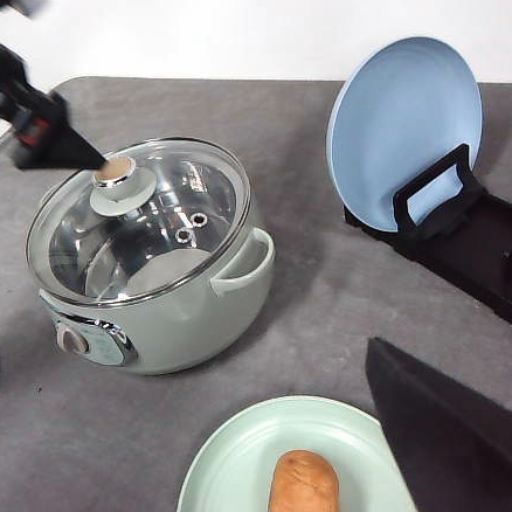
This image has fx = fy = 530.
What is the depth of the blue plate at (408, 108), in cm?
58.1
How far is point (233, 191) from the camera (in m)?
0.54
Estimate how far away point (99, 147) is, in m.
0.92
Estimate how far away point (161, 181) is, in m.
0.62
